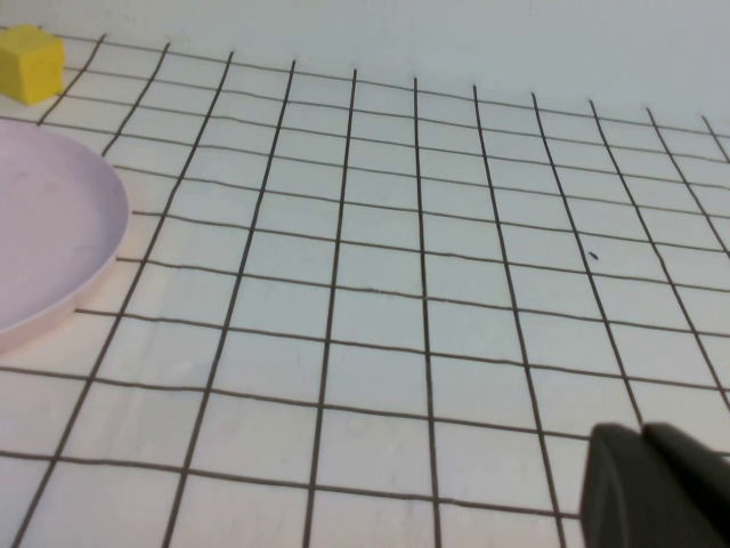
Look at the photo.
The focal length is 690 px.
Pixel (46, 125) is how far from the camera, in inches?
~18.4 in

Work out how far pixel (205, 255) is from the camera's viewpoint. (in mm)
~398 mm

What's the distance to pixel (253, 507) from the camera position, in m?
~0.295 m

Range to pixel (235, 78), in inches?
~21.9 in

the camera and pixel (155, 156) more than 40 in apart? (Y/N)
N

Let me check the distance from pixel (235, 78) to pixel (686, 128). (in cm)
~39.9 cm

